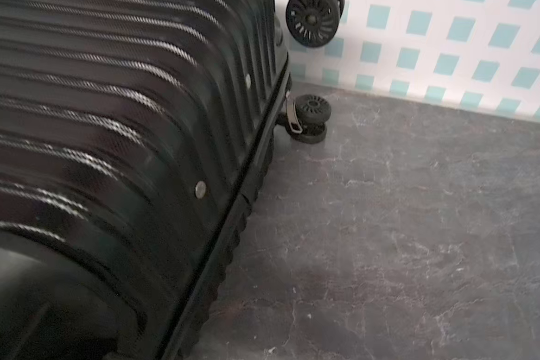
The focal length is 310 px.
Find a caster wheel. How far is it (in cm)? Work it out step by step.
Location: (311, 10)
Endpoints: (286, 6), (339, 24)
Apparent size = √((339 − 286)² + (24 − 6)²) = 56 px
True size ≈ 6.4 cm
Depth = focal length × true size ÷ apparent size = 310 × 6.4 ÷ 56 = 35.4 cm
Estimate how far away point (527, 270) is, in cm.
35.6
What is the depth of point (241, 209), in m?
0.291
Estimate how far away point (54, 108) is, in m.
0.157
